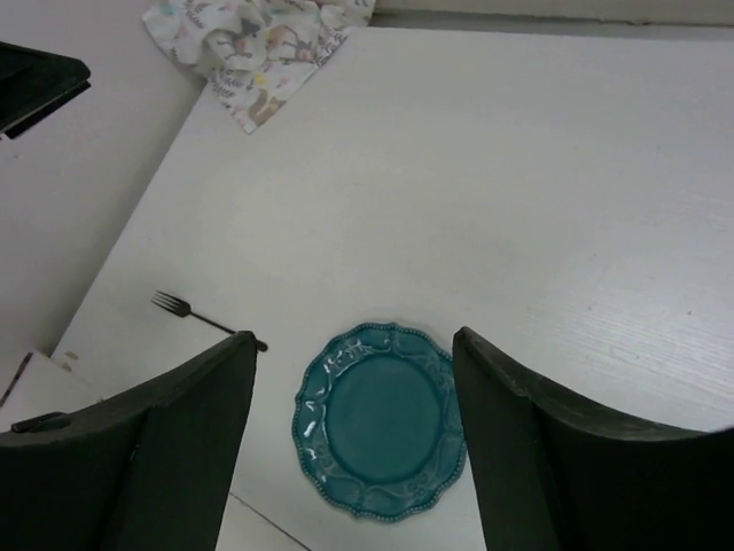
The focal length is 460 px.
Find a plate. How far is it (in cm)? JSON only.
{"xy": [379, 433], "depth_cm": 49.1}
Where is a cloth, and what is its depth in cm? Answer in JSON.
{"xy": [256, 48], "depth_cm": 80.3}
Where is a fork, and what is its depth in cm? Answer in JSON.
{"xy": [162, 299], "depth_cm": 68.3}
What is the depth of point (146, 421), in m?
0.077
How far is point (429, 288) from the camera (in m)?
0.530
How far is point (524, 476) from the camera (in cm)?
8.0
